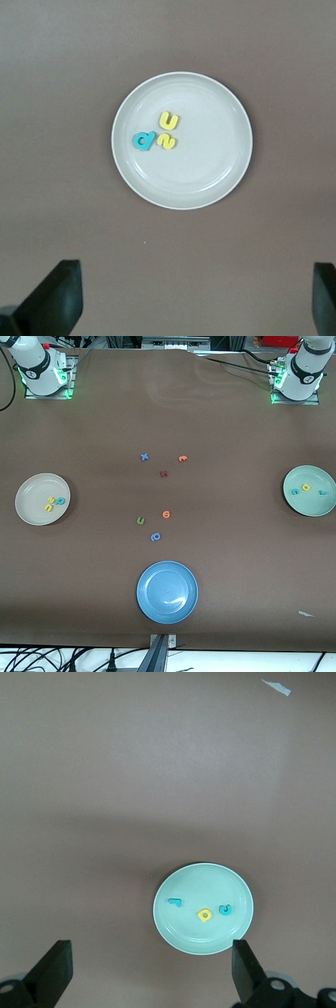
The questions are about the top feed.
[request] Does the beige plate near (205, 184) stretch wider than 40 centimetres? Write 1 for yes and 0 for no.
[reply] 0
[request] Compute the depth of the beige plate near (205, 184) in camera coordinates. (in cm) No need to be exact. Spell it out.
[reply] Fifty-eight centimetres.
